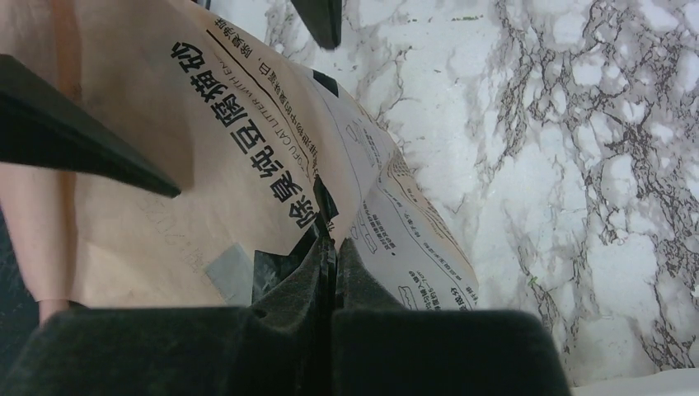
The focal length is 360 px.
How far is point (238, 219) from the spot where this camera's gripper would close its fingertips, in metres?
0.043

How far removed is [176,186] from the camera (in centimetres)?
14.1

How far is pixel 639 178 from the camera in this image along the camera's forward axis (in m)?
0.253

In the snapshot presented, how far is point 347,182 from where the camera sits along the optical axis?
15.3 cm

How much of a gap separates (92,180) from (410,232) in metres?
0.139

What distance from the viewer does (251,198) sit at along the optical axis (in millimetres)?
150

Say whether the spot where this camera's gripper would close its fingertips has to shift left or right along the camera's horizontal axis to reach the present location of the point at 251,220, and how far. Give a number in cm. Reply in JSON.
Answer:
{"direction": "left", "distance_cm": 3.6}

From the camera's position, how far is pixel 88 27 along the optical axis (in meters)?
0.130

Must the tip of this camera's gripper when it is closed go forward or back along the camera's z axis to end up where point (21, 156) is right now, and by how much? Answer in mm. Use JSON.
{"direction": "back", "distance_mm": 66}

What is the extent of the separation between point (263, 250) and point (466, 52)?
0.259 m

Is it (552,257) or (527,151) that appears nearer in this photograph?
(552,257)

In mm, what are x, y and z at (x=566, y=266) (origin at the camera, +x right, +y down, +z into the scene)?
(151, 47, 249)

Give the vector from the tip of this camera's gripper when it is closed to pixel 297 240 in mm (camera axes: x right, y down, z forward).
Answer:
(-18, -2, 2)

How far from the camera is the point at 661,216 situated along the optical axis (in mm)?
244

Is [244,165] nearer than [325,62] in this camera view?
Yes

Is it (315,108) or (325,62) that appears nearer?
(315,108)

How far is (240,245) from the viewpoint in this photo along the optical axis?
148 mm

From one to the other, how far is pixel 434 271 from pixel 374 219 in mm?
39

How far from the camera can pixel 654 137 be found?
0.848ft

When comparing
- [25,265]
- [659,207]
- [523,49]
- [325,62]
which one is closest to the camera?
[25,265]

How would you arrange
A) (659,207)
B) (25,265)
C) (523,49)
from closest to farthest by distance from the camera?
(25,265) < (659,207) < (523,49)

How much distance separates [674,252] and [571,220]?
0.210ft

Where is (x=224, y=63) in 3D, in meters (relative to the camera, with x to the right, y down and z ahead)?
(-0.053, -0.057, 0.149)

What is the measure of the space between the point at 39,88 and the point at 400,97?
26.1 cm

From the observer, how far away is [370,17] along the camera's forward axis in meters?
0.344

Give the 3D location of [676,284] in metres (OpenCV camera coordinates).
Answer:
(0.213, 0.055, 0.232)

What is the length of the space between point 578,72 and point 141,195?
0.318 meters
